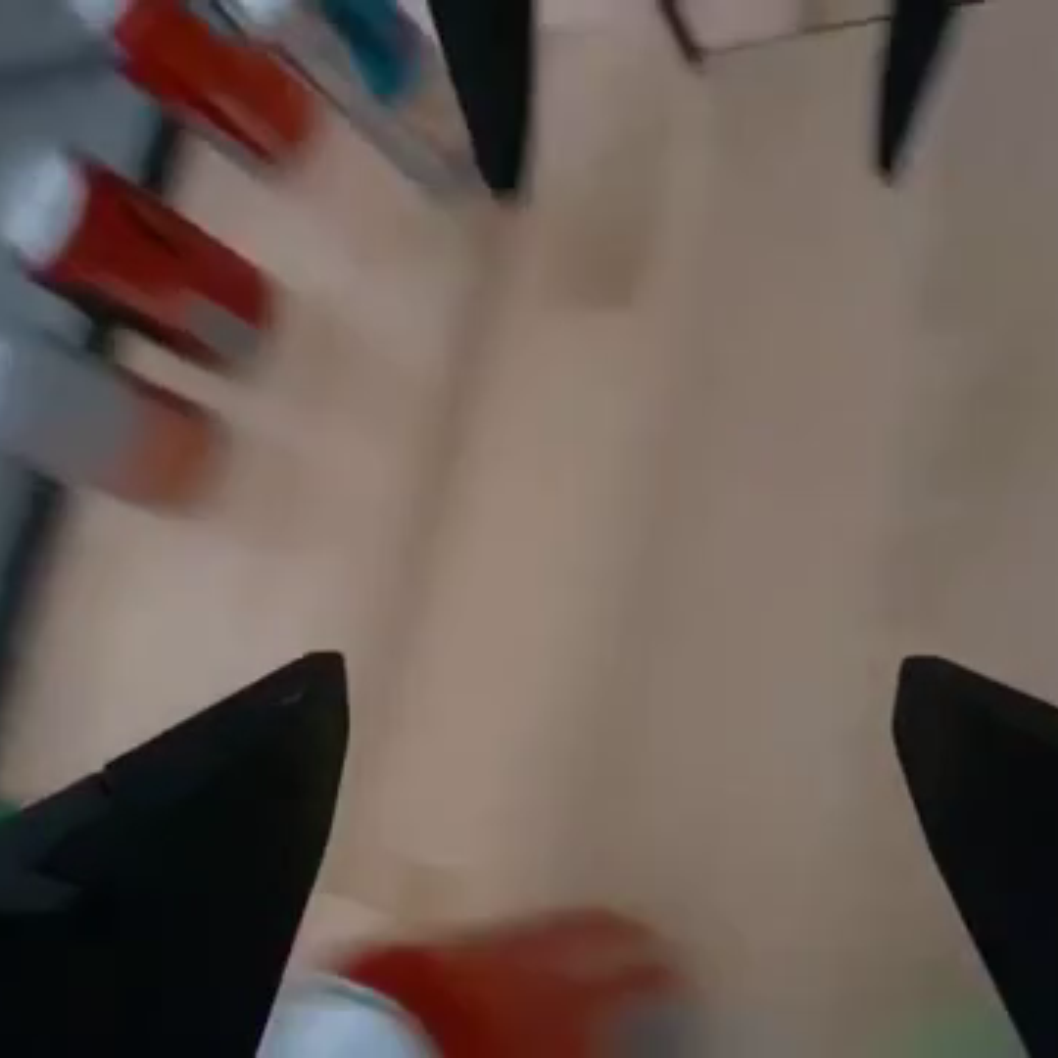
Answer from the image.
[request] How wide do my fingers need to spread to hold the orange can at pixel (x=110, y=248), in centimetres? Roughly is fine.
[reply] It's about 6 centimetres across.
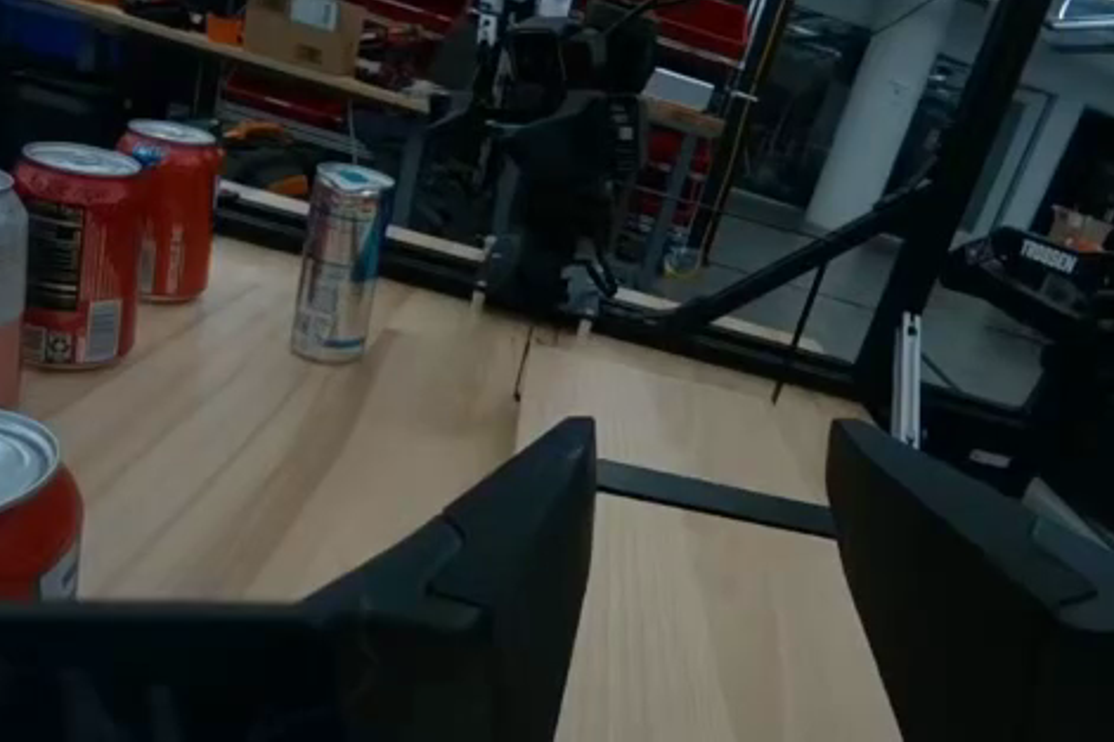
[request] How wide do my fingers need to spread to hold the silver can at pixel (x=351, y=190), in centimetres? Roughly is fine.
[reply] It's about 5 centimetres across.
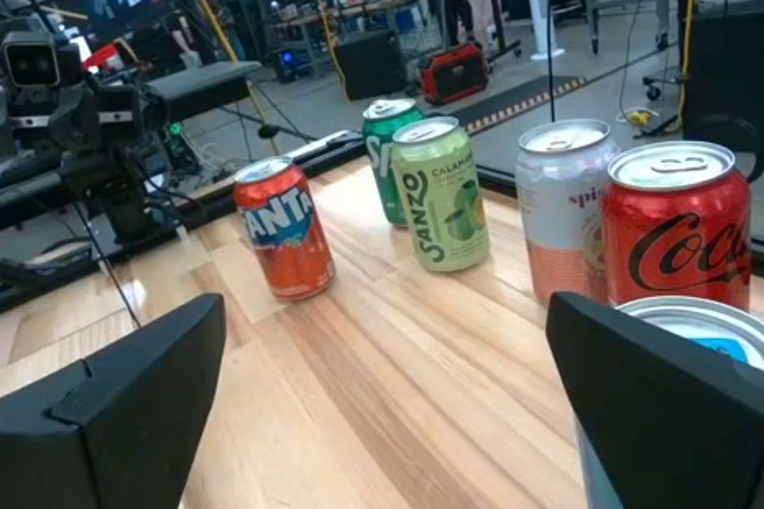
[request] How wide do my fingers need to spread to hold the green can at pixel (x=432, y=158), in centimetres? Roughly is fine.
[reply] It's about 6 centimetres across.
